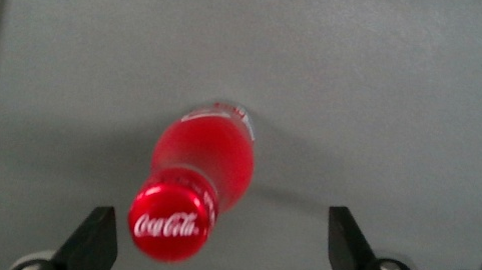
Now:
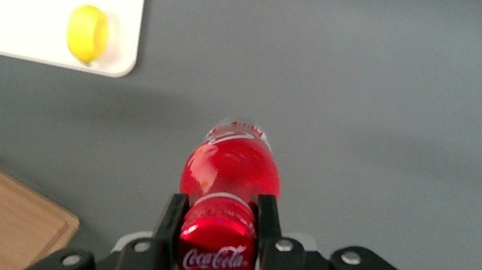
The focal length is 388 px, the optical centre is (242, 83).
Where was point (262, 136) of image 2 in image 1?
moved
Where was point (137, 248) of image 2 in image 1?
on the gripper
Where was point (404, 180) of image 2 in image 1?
out of view
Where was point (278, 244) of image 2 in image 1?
on the gripper
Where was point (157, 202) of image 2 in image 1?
out of view
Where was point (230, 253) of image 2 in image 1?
moved
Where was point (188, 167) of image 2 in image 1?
moved
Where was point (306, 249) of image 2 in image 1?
on the gripper
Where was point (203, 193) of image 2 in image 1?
moved
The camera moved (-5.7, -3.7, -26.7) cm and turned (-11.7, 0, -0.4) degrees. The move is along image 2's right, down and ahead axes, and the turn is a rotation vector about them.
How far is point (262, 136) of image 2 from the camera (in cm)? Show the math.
Same point in image 1: it moved, so can't triangulate
Depth by eye ~ 23.2 cm
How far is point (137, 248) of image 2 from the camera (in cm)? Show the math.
Same point in image 1: it moves with the camera, so can't triangulate
Depth by eye ~ 10.8 cm
